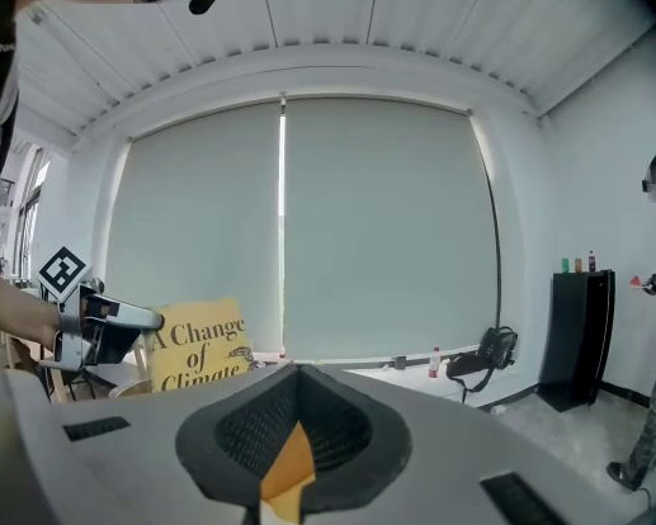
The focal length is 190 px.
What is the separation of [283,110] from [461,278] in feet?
6.093

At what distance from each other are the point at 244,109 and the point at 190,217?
1.048 meters

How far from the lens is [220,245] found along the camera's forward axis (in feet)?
4.042

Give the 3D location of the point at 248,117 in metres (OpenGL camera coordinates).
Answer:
(-0.624, 1.236, -1.318)

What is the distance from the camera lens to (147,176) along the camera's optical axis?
4.039 ft

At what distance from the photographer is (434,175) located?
1321mm

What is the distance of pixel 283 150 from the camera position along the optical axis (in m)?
1.282

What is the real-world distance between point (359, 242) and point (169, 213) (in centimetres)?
149.5

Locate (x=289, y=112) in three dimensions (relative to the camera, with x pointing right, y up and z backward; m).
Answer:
(-0.263, 1.204, -1.305)

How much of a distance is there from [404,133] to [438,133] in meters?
0.324

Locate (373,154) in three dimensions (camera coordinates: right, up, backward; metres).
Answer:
(0.344, 0.779, -1.306)

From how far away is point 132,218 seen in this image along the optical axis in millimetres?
1194

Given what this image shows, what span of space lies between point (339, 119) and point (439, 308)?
1555 millimetres

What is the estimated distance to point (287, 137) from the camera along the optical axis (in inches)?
50.59

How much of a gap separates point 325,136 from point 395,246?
93.7 centimetres

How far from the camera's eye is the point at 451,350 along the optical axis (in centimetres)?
123.7

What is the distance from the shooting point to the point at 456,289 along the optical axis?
4.163ft

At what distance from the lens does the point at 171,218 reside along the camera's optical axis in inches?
48.08
